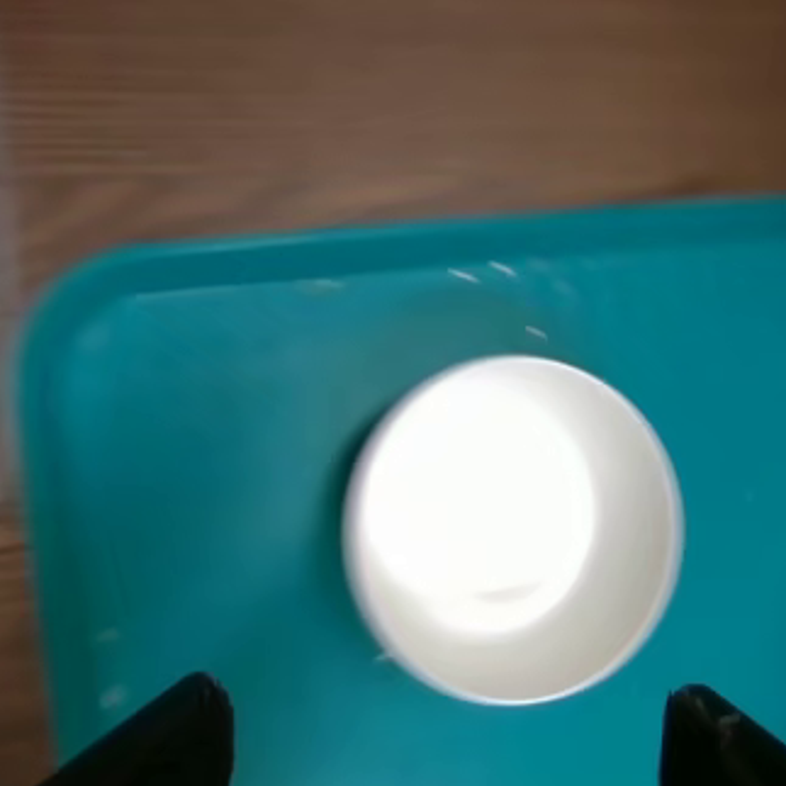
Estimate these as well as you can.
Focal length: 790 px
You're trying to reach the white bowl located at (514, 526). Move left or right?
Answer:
Right
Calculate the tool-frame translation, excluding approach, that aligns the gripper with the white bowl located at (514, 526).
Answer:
Right by 1.0 in / down by 3.9 in
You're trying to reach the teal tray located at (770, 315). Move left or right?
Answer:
Right
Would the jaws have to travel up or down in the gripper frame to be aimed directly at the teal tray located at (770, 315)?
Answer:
Down
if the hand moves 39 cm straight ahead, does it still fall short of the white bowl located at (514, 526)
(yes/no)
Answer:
No
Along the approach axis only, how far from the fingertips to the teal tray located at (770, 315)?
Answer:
10.9 in
